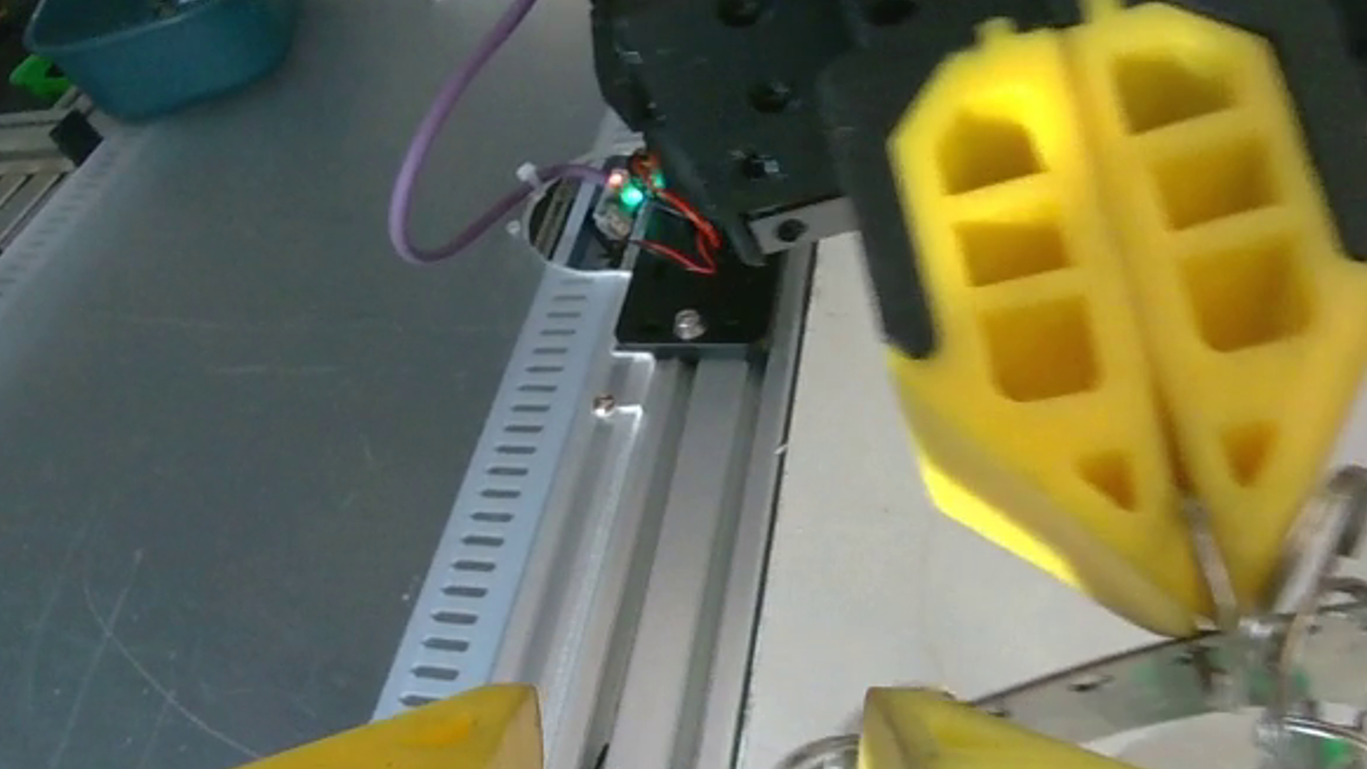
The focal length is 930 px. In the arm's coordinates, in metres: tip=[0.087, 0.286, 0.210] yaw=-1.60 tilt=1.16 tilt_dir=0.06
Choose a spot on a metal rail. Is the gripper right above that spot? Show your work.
Metal rail: at (648, 516)
Going straight down, the gripper lands: below the picture
Offset right in the picture ≈ -0.059 m
Offset up in the picture ≈ 0.156 m
Picture right, in the arm's axes = (cos(yaw), sin(yaw)) = (cos(-1.60), sin(-1.60)) = (-0.029, -1.000)
Picture up, in the arm's axes = (-sin(yaw), cos(yaw)) = (1.000, -0.029)
Move = offset right · picture right + offset up · picture up = -0.059 · (-0.029, -1.000) + 0.156 · (1.000, -0.029) = (0.158, 0.054) m
Goal = tip + move = (0.087, 0.286) + (0.158, 0.054) = (0.245, 0.340) m
Distance to move = √(0.158² + 0.054²) = 0.167 m
Lined up (within 0.02 m)? 0.167 ≥ 0.02, so no
